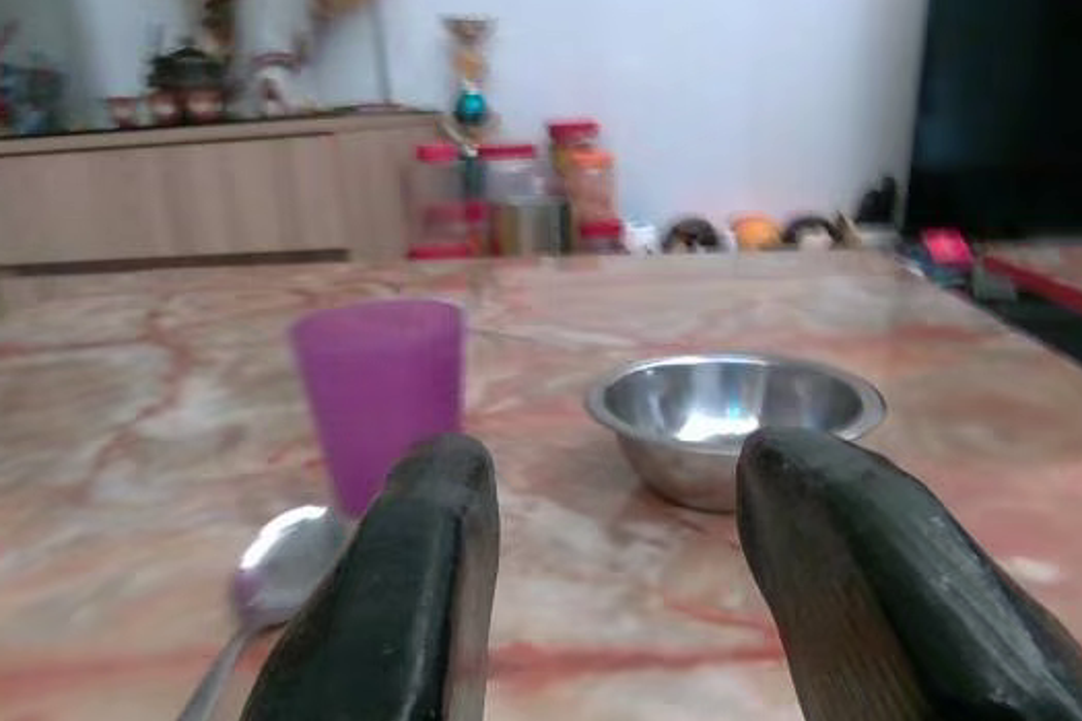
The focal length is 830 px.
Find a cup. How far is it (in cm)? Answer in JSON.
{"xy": [341, 355], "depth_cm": 33.1}
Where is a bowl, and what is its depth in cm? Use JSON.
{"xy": [681, 413], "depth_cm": 40.5}
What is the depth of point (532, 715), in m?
0.24
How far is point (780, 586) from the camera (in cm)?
9.2
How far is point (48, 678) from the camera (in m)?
0.27
